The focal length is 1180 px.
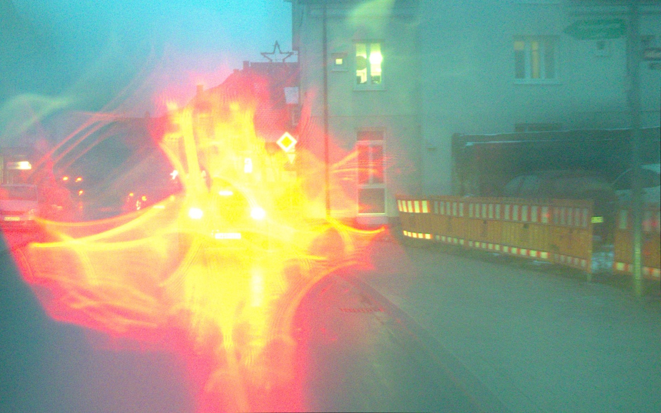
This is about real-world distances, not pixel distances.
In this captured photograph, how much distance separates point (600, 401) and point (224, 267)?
51.2 ft

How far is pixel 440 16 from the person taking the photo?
34.5m

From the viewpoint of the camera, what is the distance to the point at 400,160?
1386 inches

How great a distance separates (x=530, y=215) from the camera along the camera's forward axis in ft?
63.1

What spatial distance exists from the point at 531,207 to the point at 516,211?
0.68 m

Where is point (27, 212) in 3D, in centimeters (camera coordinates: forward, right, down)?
(3858, -985, 34)

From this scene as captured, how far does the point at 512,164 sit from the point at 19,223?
17.2 metres

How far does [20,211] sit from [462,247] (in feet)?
64.4

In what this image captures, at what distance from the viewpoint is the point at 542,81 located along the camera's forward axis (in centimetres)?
3514

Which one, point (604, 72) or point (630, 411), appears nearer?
point (630, 411)

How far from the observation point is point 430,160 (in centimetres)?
3501

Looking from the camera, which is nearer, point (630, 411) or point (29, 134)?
point (630, 411)

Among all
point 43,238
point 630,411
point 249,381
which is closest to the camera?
point 630,411

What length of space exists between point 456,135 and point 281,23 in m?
12.3

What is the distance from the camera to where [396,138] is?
1388 inches

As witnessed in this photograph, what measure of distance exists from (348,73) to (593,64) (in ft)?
24.2

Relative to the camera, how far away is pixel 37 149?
73461 millimetres

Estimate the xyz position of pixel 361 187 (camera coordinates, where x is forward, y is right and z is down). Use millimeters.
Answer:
(35121, 995, -447)

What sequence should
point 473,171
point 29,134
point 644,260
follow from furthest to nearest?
1. point 29,134
2. point 473,171
3. point 644,260

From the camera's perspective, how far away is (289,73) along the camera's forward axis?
44696 millimetres

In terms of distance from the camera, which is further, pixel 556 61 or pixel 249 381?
pixel 556 61

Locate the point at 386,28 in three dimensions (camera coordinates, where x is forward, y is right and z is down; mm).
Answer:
(35134, 1733, -5148)

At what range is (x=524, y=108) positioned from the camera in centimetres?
3480
